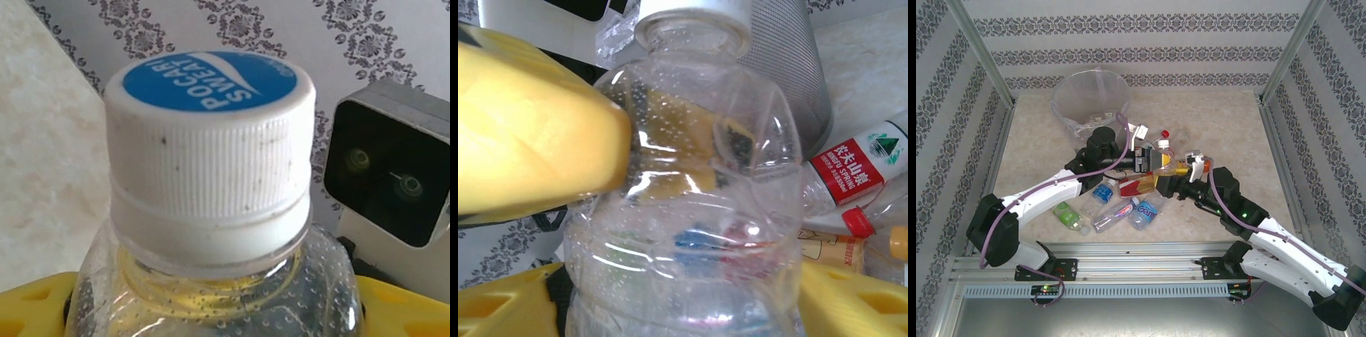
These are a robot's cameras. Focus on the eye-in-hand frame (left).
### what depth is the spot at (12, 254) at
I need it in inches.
About 14.8 inches

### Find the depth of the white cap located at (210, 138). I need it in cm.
About 5.2 centimetres

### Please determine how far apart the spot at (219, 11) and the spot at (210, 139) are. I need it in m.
About 0.575 metres

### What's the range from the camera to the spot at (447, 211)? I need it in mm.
About 133 millimetres

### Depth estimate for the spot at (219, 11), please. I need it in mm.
About 585 millimetres

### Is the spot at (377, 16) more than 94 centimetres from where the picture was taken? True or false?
False

